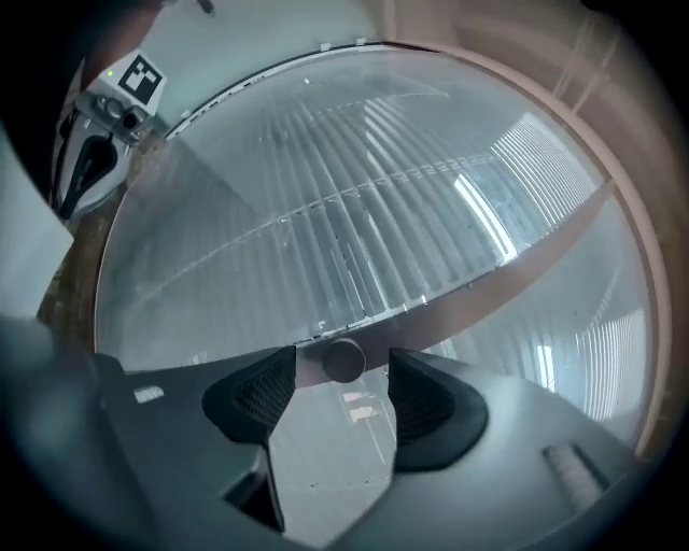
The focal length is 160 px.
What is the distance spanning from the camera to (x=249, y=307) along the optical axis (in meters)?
0.161

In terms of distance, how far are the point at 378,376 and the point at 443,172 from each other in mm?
242

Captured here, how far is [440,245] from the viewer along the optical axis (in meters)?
0.147

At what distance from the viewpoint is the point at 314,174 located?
0.201 meters

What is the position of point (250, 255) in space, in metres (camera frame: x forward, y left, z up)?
(0.180, 0.111, 0.019)

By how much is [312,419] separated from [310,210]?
0.215 m

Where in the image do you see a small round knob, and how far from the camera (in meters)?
(345, 361), 0.106 meters

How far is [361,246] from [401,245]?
0.039 m

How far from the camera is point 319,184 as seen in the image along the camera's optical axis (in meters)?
0.195

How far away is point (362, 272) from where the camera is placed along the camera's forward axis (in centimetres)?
15.2

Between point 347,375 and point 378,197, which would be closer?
point 347,375

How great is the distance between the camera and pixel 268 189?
207mm

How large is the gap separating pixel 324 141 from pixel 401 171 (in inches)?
5.42

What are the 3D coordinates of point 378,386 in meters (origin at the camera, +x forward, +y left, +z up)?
(0.112, -0.029, -0.092)

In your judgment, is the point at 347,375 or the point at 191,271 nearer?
the point at 347,375

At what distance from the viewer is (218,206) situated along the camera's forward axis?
21.7 centimetres

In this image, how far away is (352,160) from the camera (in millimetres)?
199
